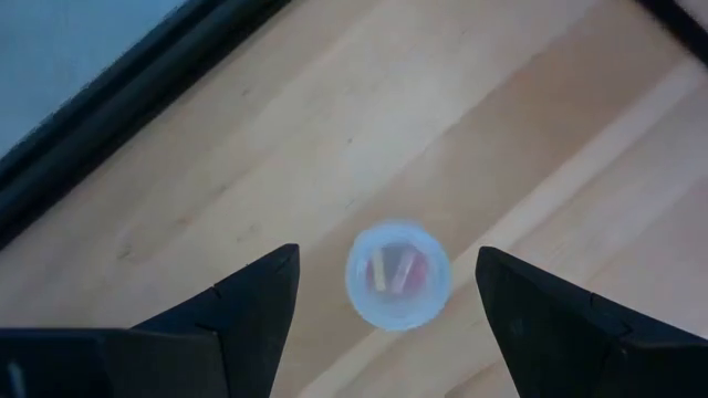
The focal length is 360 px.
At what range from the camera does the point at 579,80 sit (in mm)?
166

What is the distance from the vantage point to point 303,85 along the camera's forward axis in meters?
0.173

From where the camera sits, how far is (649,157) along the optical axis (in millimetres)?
162

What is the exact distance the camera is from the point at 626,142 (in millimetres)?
163

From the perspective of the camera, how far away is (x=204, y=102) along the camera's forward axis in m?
0.176

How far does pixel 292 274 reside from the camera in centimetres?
9.9

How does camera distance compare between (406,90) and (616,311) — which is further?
(406,90)

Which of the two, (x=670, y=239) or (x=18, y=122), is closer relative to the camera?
(x=670, y=239)

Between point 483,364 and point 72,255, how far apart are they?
0.203 meters

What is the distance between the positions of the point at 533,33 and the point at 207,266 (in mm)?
191

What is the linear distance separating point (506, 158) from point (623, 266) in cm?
7.1

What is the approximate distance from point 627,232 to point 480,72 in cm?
9.9

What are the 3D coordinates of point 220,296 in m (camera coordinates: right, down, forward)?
(-0.028, 0.019, 0.072)

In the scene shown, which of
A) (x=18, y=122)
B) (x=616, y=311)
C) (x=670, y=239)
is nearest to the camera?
(x=616, y=311)

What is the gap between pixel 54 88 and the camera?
181mm

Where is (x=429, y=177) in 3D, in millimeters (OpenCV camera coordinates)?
(34, -12, 167)

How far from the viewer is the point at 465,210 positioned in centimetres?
16.5
